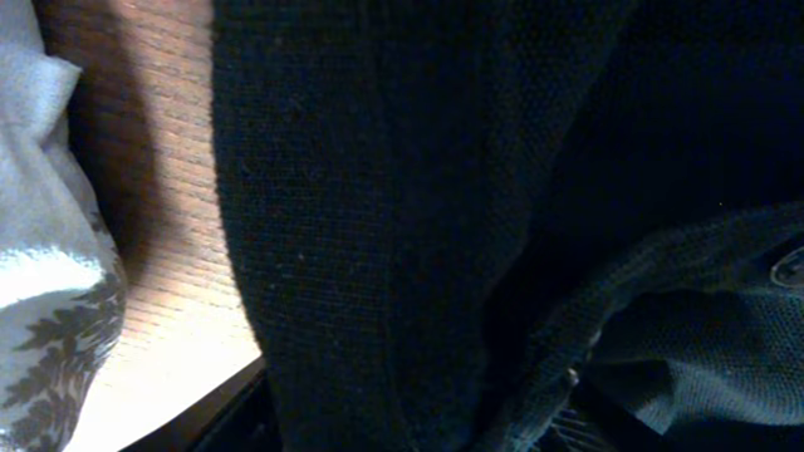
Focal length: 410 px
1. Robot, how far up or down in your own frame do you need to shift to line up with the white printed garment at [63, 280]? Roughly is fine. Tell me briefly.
The white printed garment is 4 cm up.
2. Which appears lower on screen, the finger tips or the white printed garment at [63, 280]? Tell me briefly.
The finger tips are lower in the frame.
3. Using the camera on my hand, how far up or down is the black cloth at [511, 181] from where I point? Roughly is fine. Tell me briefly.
5 cm up relative to the gripper axis.
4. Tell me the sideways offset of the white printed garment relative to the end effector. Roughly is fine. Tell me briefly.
I'd say 5 cm to the left.
